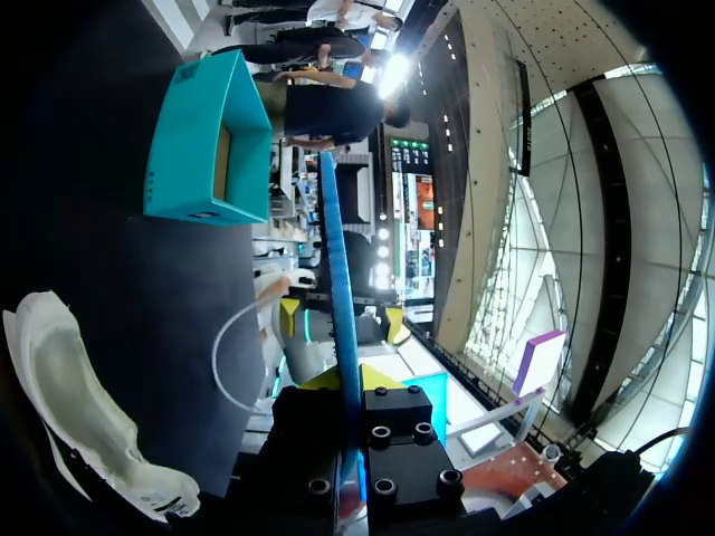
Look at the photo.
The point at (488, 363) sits 16.9 ft from the camera.
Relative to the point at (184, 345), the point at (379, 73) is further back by 16.2 ft.
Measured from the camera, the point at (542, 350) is 5.4 ft away.
